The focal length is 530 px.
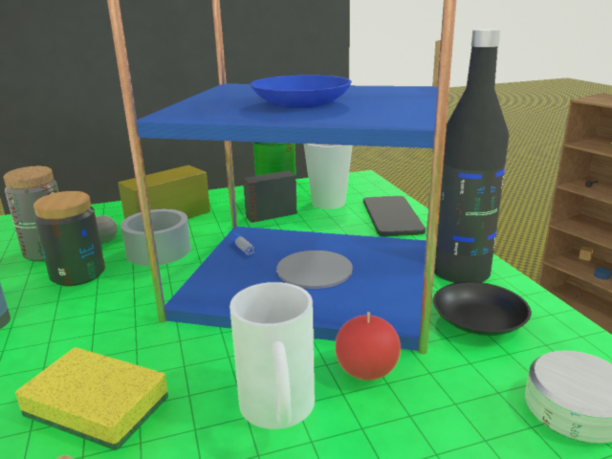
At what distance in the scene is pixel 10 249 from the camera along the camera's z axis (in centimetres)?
80.5

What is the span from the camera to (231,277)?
675mm

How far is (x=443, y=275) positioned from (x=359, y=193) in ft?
1.110

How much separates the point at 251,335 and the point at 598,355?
0.362 m

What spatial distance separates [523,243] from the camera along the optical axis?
2178mm

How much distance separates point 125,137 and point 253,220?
402 mm

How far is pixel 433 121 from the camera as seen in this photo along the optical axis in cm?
49.3

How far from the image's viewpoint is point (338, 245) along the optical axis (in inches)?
29.72

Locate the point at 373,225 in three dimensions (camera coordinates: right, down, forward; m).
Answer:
(0.108, -0.007, 0.851)

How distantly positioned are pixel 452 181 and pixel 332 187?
299 millimetres

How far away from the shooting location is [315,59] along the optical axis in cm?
115.5

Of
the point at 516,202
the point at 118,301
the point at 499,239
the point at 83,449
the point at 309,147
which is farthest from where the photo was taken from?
the point at 516,202

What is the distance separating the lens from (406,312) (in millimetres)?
593

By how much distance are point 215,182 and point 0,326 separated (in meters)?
0.640

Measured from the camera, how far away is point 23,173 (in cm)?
73.2

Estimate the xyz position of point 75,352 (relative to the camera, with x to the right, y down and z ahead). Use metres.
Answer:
(-0.225, 0.120, 0.519)

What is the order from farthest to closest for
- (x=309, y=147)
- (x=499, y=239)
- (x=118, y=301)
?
(x=499, y=239), (x=309, y=147), (x=118, y=301)

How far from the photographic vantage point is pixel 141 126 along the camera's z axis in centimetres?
52.4

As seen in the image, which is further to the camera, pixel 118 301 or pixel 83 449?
pixel 118 301

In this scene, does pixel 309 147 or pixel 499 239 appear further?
pixel 499 239

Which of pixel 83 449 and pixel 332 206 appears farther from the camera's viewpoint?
pixel 332 206

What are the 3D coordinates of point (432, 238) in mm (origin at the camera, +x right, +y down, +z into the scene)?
(118, 8, 495)

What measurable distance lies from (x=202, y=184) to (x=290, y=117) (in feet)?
1.322
